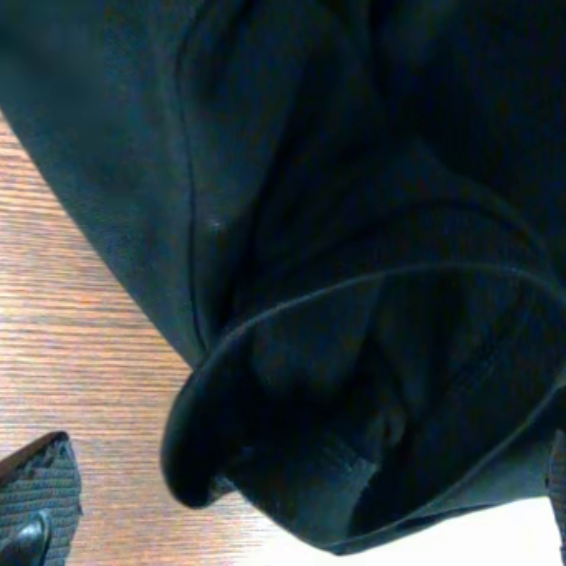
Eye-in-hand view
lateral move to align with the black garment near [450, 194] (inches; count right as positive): 1.1
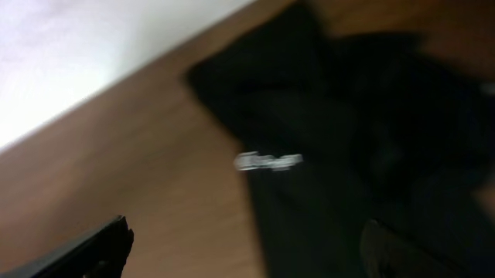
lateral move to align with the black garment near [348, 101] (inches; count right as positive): 4.6
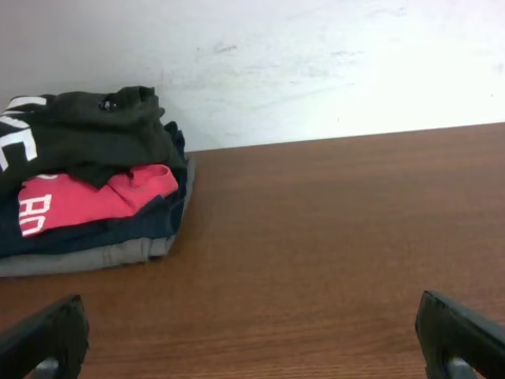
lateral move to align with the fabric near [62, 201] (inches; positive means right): -8.0
